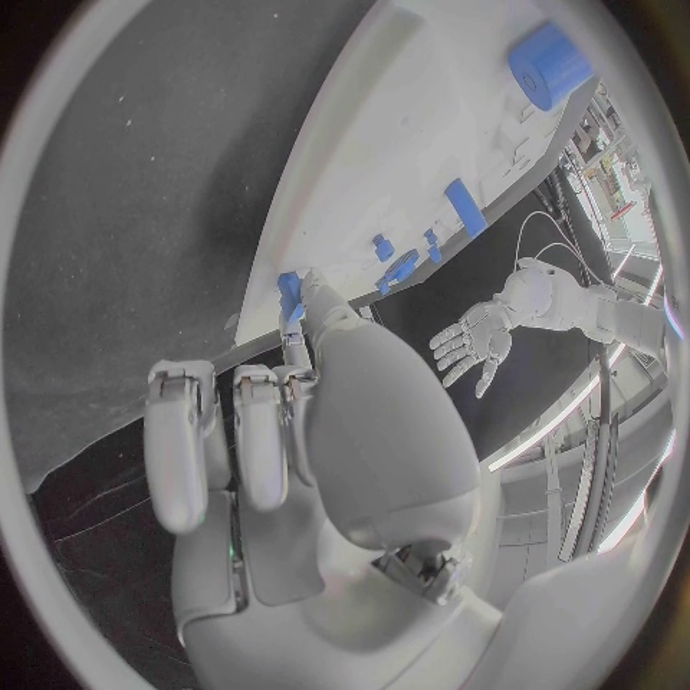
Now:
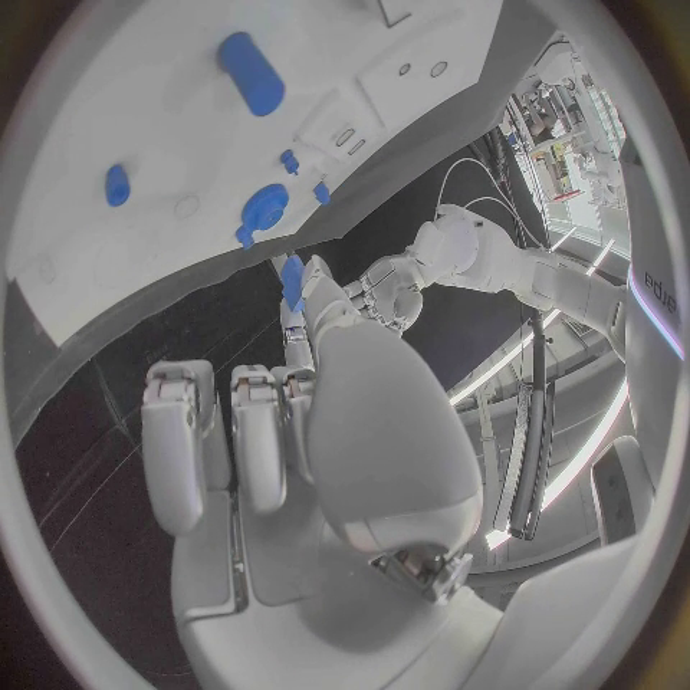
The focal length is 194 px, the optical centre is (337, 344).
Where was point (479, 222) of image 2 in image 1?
[551, 270]
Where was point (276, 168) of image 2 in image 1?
[420, 240]
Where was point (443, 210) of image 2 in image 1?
[523, 263]
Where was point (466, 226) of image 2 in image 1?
[543, 277]
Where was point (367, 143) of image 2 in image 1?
hidden
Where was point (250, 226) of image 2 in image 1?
[392, 279]
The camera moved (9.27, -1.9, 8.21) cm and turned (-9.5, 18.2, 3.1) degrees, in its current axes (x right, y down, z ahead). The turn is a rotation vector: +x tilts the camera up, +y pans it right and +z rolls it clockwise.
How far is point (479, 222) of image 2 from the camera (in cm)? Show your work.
Match in image 1: (551, 270)
Lens distortion: too large to triangulate
Depth by eye ≈ 26.7 cm
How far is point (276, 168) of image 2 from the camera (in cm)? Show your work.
Match in image 1: (420, 240)
Lens distortion: too large to triangulate
Depth by eye ≈ 16.7 cm
